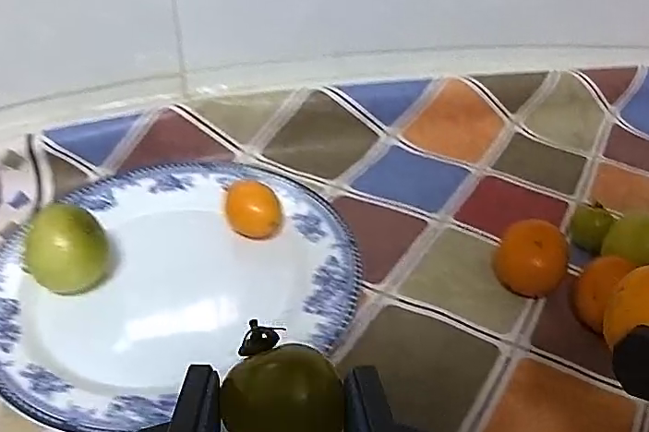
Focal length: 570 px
Prompt: If a person looks straight into the lens, is the green apple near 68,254 on their right side relative to the small orange near 253,212?
Response: Yes

Prompt: Pushing the green apple from its left side in the image, would it travel toward the edge or the middle of the photo?
Response: The middle

Prompt: For the part of the blue-rimmed white plate near 94,362 to be deleted by the crop, which half of the frame should be trimmed off, right or left?
Response: Left

